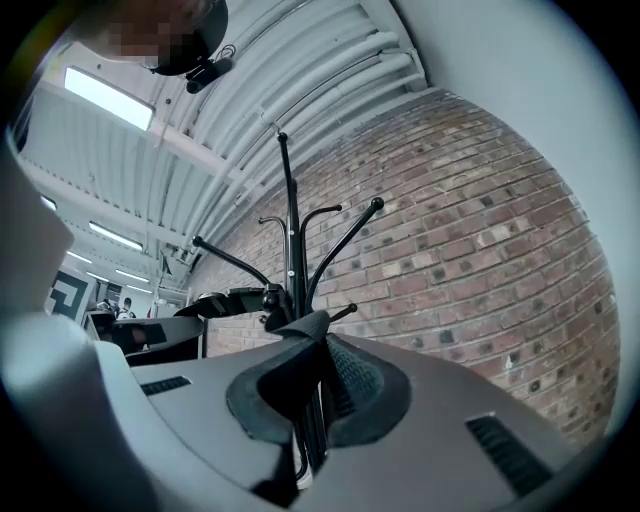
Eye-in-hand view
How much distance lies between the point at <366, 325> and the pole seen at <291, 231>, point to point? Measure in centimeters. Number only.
38.4
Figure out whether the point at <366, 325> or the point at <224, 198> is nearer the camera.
point at <366, 325>
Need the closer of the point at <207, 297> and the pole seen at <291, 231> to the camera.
point at <207, 297>
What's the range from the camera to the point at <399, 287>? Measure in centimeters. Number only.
44.3
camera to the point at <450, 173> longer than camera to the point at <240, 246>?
No
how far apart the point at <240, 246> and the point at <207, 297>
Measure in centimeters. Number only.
134.9
